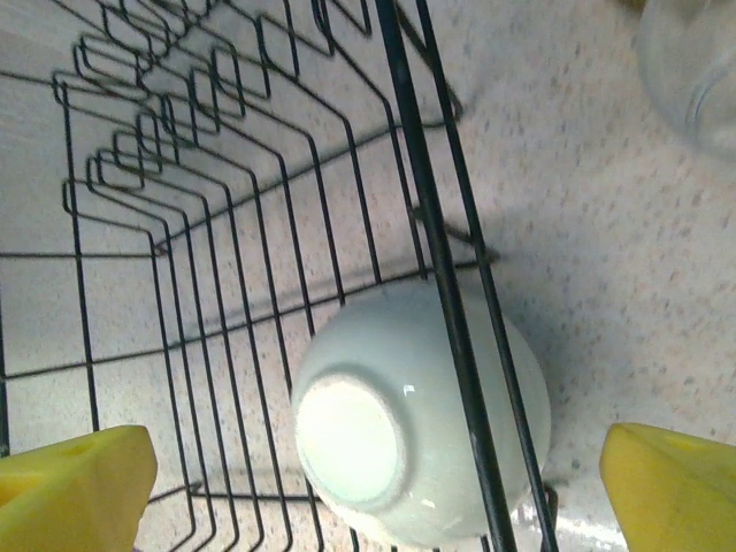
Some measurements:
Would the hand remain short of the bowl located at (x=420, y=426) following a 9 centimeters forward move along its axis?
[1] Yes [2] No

[2]

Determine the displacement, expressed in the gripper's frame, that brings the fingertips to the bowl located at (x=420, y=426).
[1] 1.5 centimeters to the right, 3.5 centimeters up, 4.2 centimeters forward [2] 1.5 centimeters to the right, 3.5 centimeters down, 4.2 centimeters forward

[2]

